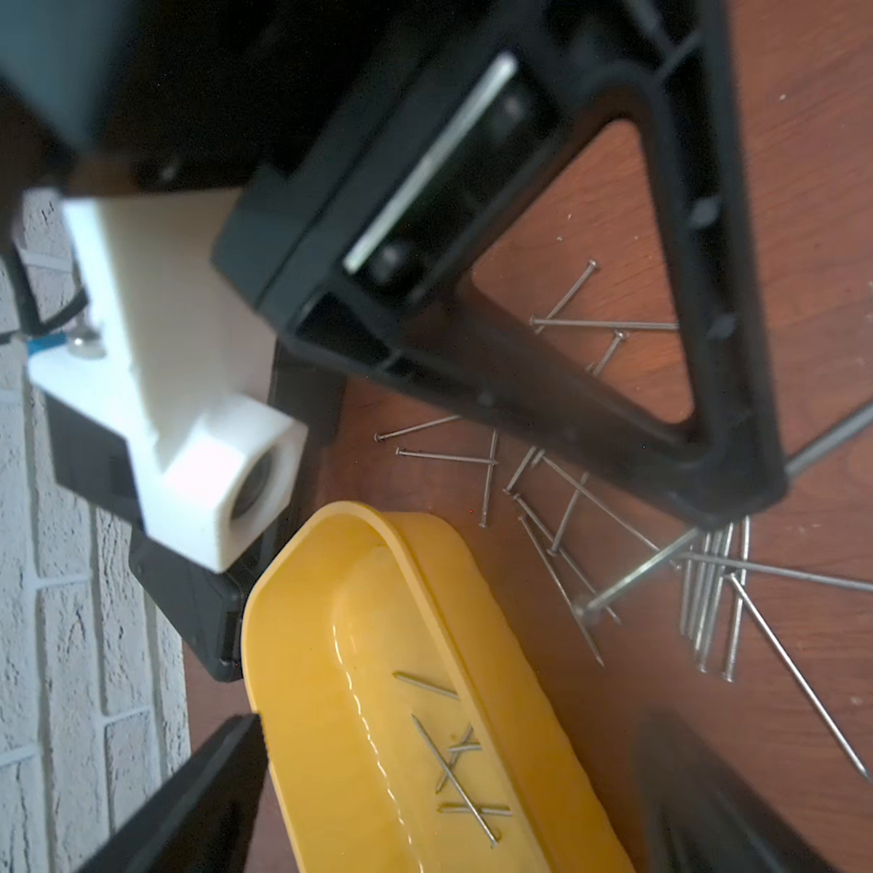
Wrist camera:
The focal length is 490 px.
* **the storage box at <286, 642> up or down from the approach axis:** Down
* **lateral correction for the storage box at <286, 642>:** Left
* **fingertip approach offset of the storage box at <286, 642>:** 16 centimetres
